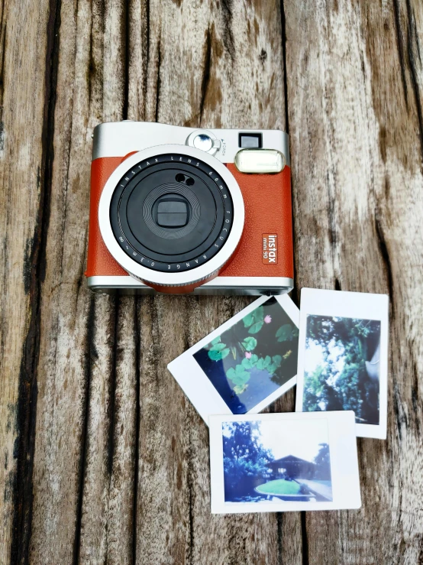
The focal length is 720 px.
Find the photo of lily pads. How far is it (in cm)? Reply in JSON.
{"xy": [251, 357], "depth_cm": 42.9}
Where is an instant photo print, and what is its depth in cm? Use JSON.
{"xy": [284, 462], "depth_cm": 41.9}
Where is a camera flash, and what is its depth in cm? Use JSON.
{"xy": [259, 160], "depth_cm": 40.1}
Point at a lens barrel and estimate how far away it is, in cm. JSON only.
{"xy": [172, 215], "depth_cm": 38.6}
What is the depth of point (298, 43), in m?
0.463
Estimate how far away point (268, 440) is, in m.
0.421
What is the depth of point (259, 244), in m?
0.400
